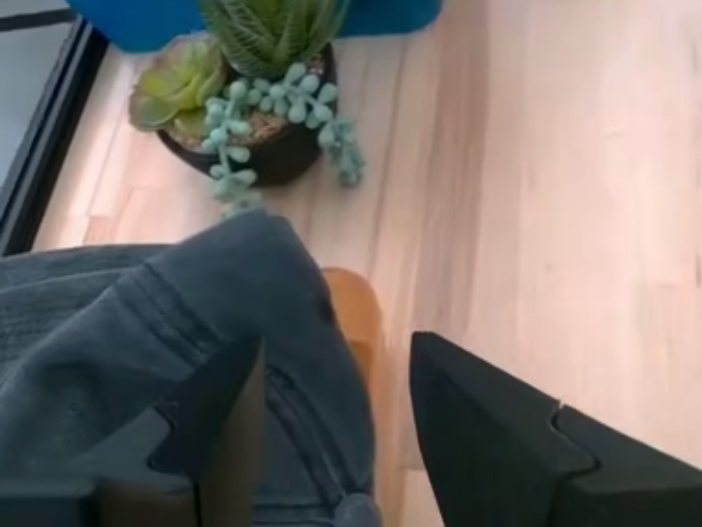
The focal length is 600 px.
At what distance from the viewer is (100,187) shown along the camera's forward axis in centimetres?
37.4

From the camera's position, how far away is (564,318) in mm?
278

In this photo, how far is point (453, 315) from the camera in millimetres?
289

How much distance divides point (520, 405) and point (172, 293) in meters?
0.111

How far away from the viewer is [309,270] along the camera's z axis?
6.92 inches

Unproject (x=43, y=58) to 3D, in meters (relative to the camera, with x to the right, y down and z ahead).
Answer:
(-0.986, -0.659, 1.809)

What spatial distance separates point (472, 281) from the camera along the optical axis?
0.294 meters

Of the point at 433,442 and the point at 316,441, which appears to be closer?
the point at 433,442

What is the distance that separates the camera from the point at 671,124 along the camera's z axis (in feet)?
1.000

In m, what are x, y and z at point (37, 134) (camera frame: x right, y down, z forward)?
(-0.211, -0.087, 0.381)

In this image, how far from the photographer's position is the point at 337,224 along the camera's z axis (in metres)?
0.323

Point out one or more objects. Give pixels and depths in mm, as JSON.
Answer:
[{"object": "small potted succulent", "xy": [265, 49], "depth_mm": 268}, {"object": "grey hat", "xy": [23, 381], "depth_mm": 158}]

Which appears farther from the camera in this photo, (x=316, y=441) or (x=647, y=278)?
(x=647, y=278)

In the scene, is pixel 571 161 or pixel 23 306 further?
pixel 571 161

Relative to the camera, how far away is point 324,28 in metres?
0.277

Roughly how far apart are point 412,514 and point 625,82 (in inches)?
9.35

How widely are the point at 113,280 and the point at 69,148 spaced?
227 mm

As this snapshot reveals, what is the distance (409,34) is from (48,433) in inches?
11.90
